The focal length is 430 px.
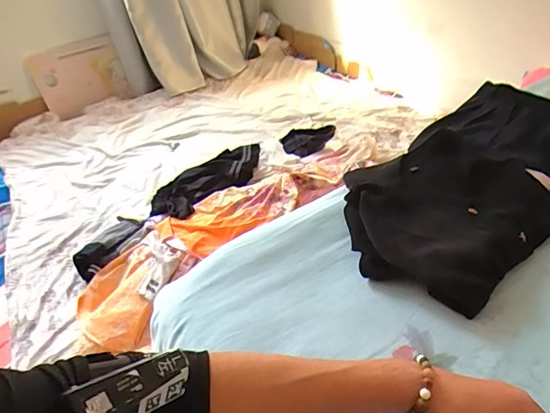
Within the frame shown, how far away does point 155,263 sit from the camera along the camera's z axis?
1.136 metres

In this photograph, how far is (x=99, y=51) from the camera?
2.194 meters

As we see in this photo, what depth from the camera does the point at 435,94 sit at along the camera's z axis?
1872 mm

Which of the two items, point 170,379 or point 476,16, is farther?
point 476,16

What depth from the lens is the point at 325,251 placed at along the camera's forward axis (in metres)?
0.621

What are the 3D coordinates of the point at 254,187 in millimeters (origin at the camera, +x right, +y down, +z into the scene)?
(-61, -58, 1319)

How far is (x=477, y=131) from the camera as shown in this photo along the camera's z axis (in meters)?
0.740

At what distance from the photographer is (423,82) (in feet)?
6.075

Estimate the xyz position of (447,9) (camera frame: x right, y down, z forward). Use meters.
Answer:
(0.651, -0.742, 1.561)

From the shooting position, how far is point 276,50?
2425mm

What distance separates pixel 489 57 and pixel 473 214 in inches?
55.63

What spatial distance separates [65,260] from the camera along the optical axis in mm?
1461

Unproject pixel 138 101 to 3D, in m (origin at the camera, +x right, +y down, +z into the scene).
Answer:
(-0.738, -0.569, 2.396)

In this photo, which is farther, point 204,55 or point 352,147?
point 204,55

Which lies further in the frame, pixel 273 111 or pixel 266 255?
pixel 273 111

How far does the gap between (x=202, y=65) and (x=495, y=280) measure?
84.62 inches

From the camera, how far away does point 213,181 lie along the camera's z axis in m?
1.359

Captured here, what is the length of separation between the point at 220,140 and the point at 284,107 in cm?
35.2

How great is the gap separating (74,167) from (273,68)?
119.8 cm

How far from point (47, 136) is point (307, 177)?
5.147 ft

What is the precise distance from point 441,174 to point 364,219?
15.8cm

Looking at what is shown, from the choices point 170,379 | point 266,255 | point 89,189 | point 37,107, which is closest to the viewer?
point 170,379

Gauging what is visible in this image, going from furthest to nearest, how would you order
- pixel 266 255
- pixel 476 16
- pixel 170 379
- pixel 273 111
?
1. pixel 273 111
2. pixel 476 16
3. pixel 266 255
4. pixel 170 379
